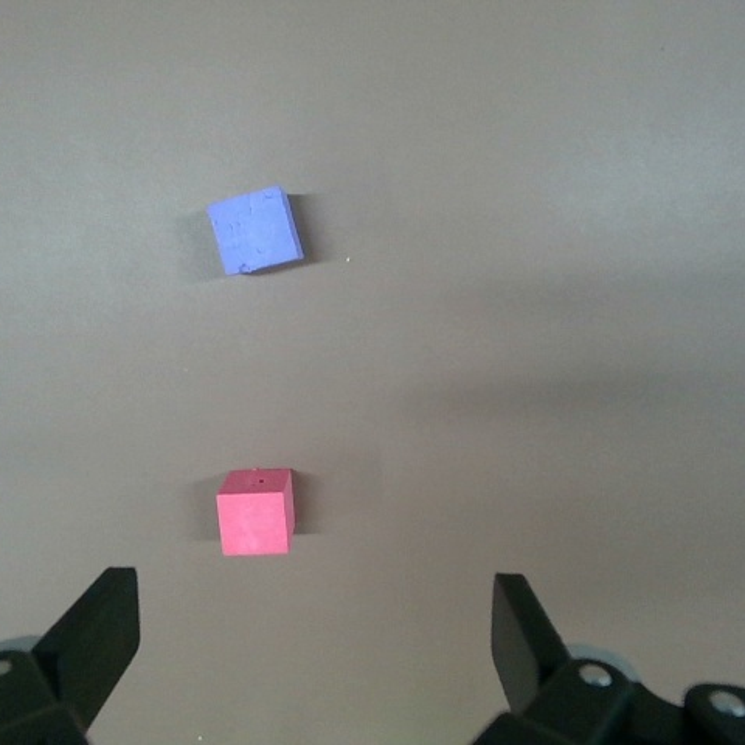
Prompt: To avoid the purple cube at (253, 224), does the gripper go right or left?
Response: right

Prompt: is the pinkish-red cube at (258, 495) to the right of the robot's gripper? (yes/no)
Response: no

Prompt: Up or down in the image: which way must the pinkish-red cube at (258, 495) move to reach the purple cube at (253, 224)?
Response: up

